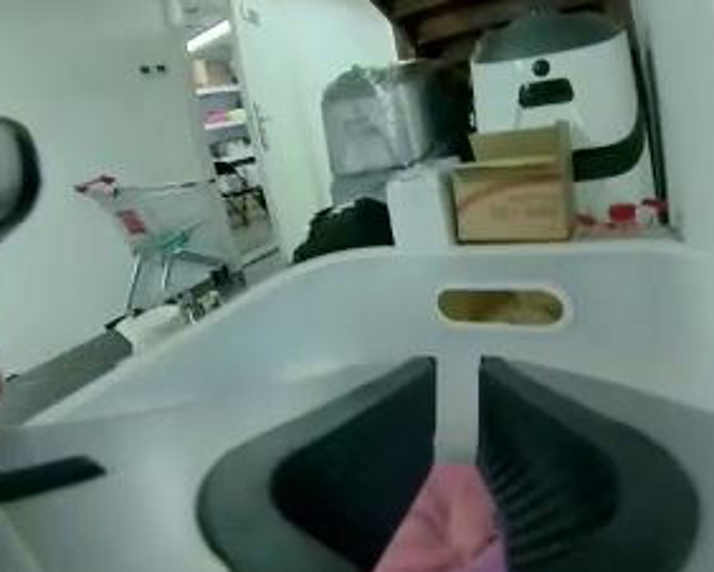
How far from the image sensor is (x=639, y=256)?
6.43 inches

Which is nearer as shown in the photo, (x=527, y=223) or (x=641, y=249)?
(x=641, y=249)

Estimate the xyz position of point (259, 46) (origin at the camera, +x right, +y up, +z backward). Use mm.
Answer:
(-789, 1652, -2451)

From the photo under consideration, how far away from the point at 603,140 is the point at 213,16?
2885 mm

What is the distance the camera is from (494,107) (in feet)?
3.31

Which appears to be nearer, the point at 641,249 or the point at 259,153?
the point at 641,249

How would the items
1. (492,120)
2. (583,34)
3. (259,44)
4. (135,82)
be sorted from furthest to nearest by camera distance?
(259,44) → (135,82) → (492,120) → (583,34)

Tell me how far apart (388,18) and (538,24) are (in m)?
1.42

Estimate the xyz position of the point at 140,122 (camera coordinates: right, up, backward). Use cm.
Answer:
(-142.3, 93.4, -224.6)

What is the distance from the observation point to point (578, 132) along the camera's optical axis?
0.87 m

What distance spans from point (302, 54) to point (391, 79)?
2215 millimetres

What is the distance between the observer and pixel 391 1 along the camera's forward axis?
183.1 centimetres

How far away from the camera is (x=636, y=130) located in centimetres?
83.3

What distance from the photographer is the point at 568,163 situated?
83.0cm

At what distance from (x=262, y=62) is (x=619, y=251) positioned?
9.539 ft

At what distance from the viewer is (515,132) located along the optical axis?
95.2 centimetres

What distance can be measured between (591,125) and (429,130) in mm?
674

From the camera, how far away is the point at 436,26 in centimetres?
195.3

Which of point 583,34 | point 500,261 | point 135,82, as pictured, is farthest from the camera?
point 135,82

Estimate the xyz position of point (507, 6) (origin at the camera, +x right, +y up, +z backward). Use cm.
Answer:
(78.8, 154.5, -163.2)

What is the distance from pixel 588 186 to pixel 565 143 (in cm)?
18.4

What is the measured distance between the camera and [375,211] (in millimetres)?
1299

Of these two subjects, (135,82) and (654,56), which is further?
(135,82)
